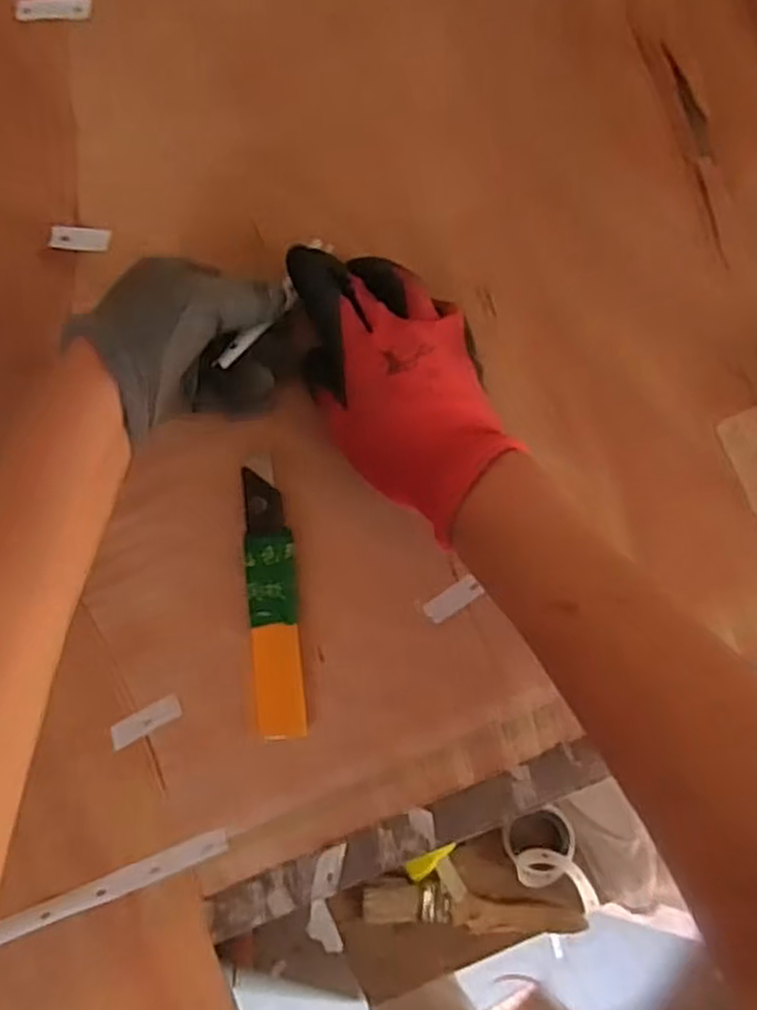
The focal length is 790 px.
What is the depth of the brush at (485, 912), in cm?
61.7
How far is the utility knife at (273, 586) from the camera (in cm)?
45.1
